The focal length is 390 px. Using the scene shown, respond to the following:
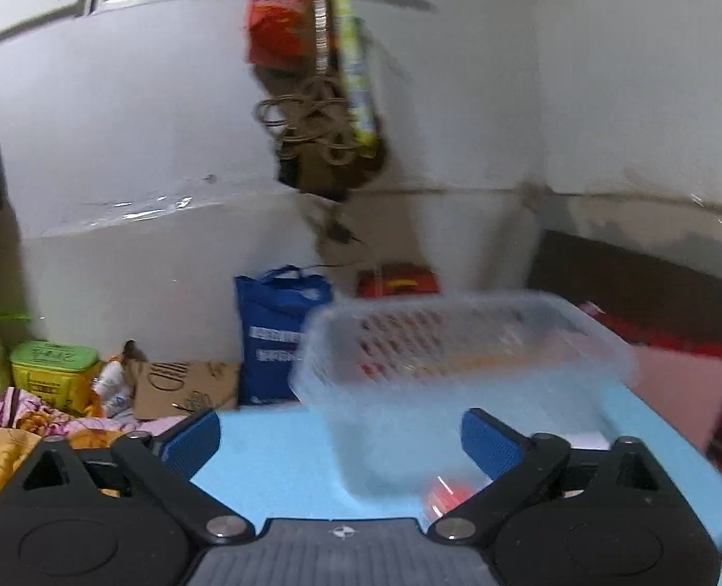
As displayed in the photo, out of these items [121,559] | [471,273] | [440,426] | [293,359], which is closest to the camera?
[121,559]

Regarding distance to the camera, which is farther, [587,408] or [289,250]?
[289,250]

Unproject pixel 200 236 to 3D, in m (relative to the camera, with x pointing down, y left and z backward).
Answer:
(-0.157, 0.427, -0.967)

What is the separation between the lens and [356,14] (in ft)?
3.159

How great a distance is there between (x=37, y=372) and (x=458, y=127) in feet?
4.700

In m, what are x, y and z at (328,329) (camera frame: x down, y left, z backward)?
(0.037, 0.032, -0.387)

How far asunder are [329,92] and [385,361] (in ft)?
2.169

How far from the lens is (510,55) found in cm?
115.2

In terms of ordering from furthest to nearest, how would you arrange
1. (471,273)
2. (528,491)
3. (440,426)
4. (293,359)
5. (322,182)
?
(471,273) > (293,359) > (322,182) > (440,426) > (528,491)

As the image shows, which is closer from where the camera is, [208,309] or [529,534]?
[529,534]

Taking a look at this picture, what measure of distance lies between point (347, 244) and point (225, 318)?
1.337 ft

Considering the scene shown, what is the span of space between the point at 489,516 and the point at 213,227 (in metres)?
1.030

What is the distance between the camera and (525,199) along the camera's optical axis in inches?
51.38

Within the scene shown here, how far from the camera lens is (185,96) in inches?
34.14

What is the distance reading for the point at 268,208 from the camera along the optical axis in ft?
3.344

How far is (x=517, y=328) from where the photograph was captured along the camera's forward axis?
422mm

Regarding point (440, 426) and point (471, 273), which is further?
point (471, 273)

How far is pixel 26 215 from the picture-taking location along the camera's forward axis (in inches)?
30.05

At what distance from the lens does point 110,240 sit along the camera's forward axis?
0.879m

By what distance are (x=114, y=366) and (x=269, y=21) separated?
0.982 m

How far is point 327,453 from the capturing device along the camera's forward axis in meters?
0.362

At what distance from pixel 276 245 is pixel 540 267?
922 millimetres

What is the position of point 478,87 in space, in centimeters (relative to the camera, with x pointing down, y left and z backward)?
(-70.3, -40.4, -114.6)
